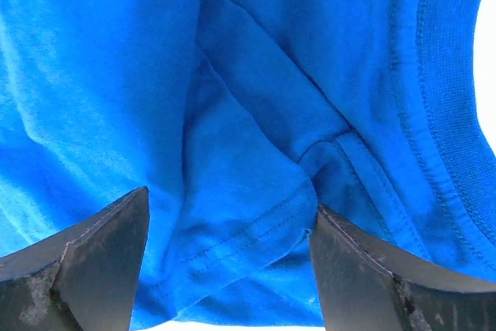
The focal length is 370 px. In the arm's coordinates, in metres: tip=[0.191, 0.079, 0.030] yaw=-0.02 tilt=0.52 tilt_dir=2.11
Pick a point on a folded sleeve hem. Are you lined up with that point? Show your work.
Folded sleeve hem: pixel (253, 235)
Going straight down, the gripper lands at: (229, 199)
Gap right in the picture ≈ 0.010 m
Gap up in the picture ≈ -0.016 m
Picture right, in the arm's axes = (cos(yaw), sin(yaw)) = (cos(-0.02), sin(-0.02)) = (1.000, -0.020)
Picture up, in the arm's axes = (-sin(yaw), cos(yaw)) = (0.020, 1.000)
Move = gap right × picture right + gap up × picture up = 0.010 × (1.000, -0.020) + (-0.016) × (0.020, 1.000) = (0.010, -0.016) m
New position = tip + move = (0.191, 0.079) + (0.010, -0.016) = (0.201, 0.063) m
Length of the move = √(0.010² + (-0.016)²) = 0.019 m
Lined up (within 0.02 m)? 0.019 < 0.02, so yes
